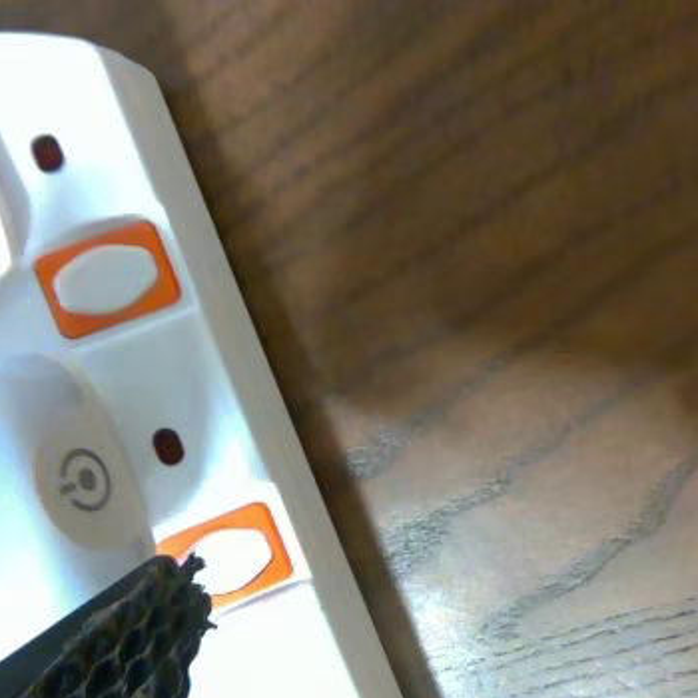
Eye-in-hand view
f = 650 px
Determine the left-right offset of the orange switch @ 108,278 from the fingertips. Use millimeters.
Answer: left 58 mm
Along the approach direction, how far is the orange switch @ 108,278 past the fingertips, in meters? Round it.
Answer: about 0.04 m
